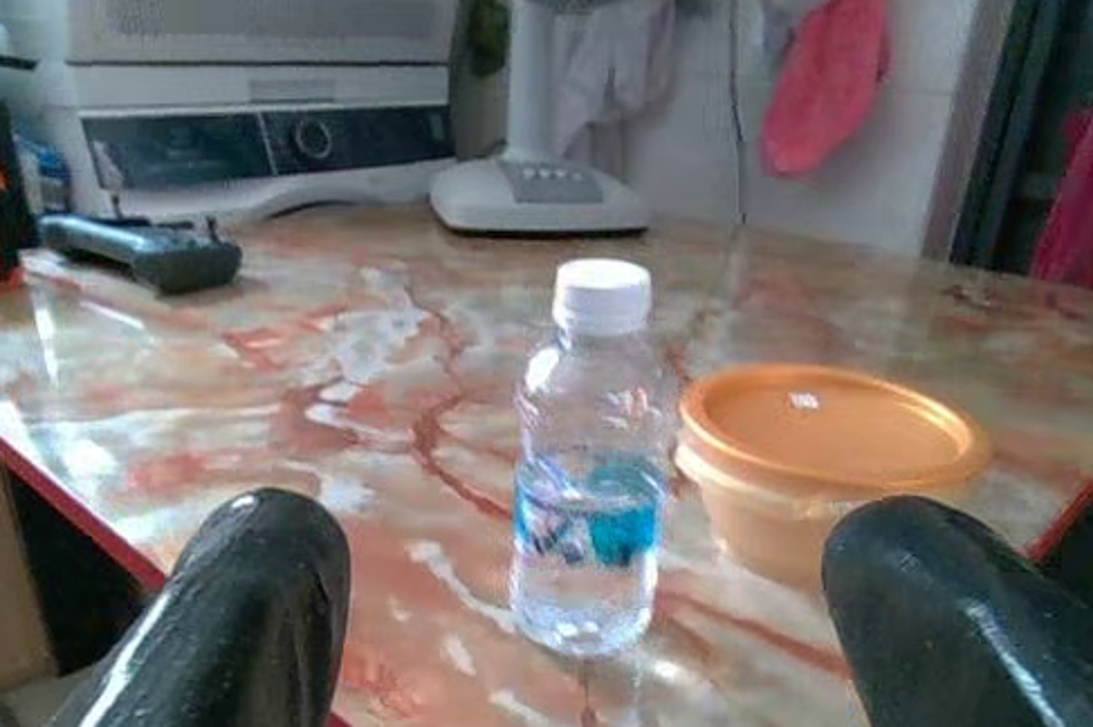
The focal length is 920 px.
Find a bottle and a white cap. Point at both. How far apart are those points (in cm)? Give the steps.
Bottle: pixel (595, 389), depth ~ 29.5 cm
White cap: pixel (604, 297), depth ~ 28.5 cm
Offset in the image plane ~ 2.8 cm
Depth offset = 29.5 - 28.5 = 1.0 cm
Total distance = sqrt(offset in the image plane**2 + depth offset**2) = sqrt(2.8**2 + 1.0**2) = 3.0 cm
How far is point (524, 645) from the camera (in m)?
0.343
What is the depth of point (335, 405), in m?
0.536
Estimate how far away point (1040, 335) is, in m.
0.735
